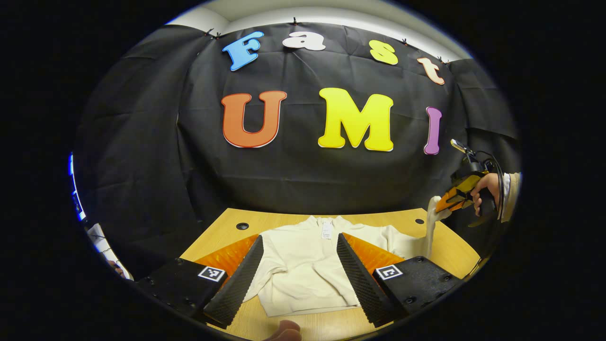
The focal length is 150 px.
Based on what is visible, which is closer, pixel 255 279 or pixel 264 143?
pixel 255 279

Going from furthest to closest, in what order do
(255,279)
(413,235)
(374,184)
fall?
(374,184) → (413,235) → (255,279)

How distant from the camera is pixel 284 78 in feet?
1.80

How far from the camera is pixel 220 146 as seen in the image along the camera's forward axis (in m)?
0.63

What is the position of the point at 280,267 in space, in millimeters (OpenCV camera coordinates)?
(-54, 271, 316)

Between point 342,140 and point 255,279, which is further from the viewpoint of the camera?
point 342,140

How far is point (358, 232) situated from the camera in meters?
0.51

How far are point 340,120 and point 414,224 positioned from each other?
0.63 meters

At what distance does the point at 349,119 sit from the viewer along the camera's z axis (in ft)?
1.85

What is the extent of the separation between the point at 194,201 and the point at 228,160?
36.3 cm

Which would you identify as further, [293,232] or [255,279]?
[293,232]

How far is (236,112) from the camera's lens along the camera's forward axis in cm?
59.1

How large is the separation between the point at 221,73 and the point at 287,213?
0.90 meters

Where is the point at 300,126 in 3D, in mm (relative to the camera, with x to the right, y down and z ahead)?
(-5, -222, 591)

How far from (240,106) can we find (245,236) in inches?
24.57

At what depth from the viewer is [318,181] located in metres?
0.64

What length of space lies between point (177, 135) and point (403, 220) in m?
1.22

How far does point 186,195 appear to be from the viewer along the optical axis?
2.121 feet

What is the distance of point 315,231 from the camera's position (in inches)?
20.99

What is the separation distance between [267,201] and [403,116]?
79.5 centimetres

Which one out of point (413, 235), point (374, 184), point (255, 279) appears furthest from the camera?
point (374, 184)

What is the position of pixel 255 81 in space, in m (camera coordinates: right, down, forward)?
(-0.214, -0.494, 0.556)

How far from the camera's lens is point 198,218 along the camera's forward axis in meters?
0.72
